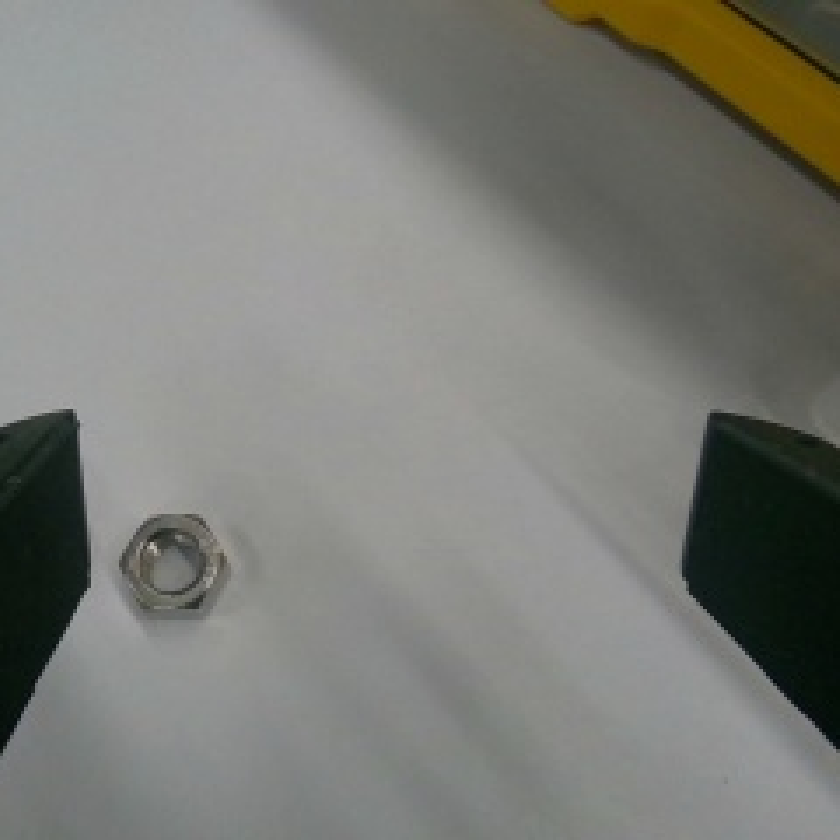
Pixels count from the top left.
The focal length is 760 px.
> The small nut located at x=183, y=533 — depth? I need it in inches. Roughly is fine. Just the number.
7
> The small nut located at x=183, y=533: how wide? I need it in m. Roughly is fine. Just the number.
0.02
